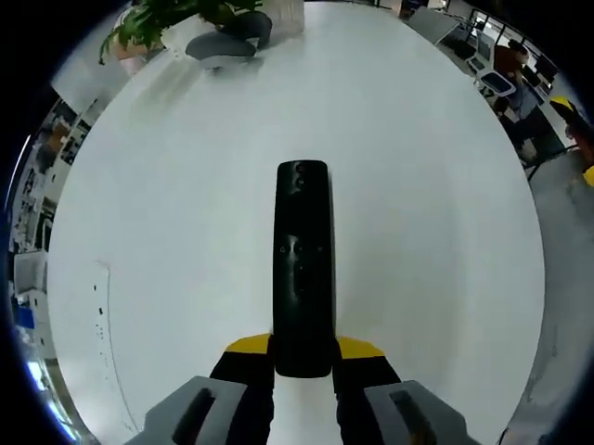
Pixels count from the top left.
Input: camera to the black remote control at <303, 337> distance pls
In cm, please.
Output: Around 10.5 centimetres.
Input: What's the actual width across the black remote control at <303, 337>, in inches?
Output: Around 1.5 inches.
